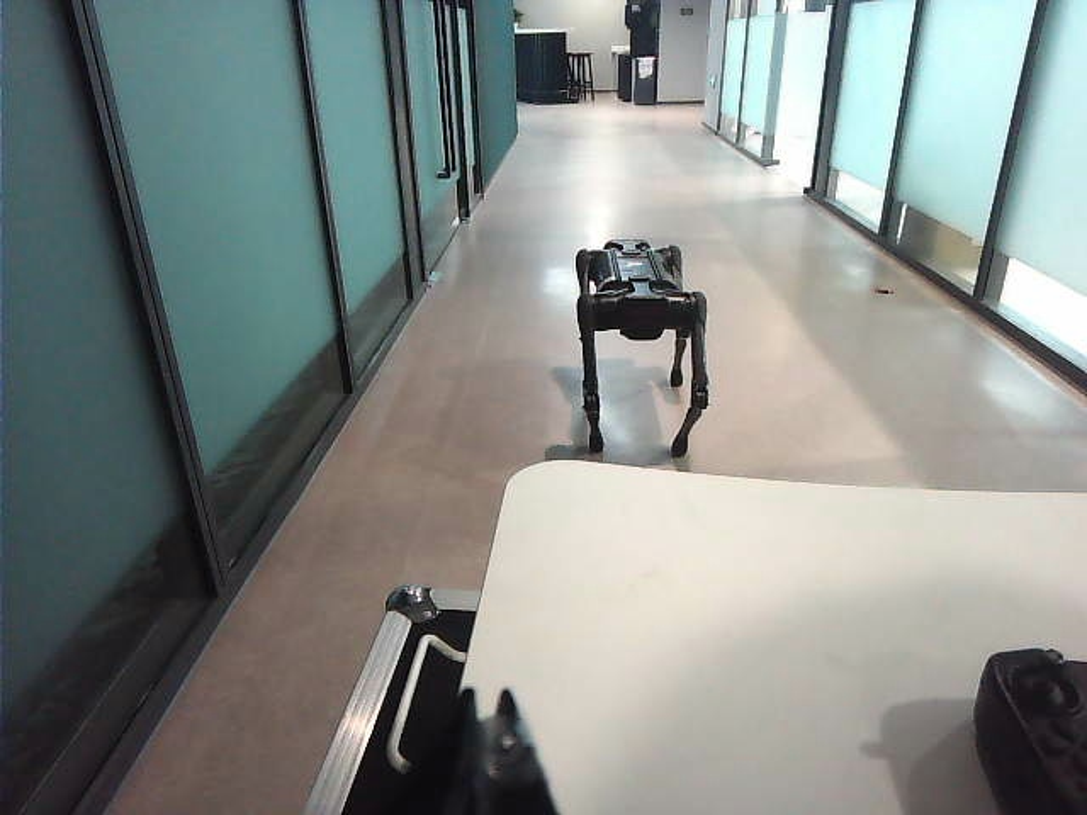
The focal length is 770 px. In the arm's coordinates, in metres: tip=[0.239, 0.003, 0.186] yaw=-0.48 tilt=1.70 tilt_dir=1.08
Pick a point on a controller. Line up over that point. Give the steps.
Controller: pixel (1028, 712)
Where the gripper would land: below the picture
Gap right in the picture ≈ 0.211 m
Gap up in the picture ≈ 0.198 m
Picture right, in the arm's axes = (cos(yaw), sin(yaw)) = (cos(-0.48), sin(-0.48)) = (0.887, -0.462)
Picture up, in the arm's axes = (-sin(yaw), cos(yaw)) = (0.462, 0.887)
Move = gap right · picture right + gap up · picture up = 0.211 · (0.887, -0.462) + 0.198 · (0.462, 0.887) = (0.279, 0.078) m
Goal = tip + move = (0.239, 0.003) + (0.279, 0.078) = (0.518, 0.081) m
Distance to move = √(0.279² + 0.078²) = 0.290 m
Lined up before the move (within 0.02 m)? 0.290 ≥ 0.02, so no
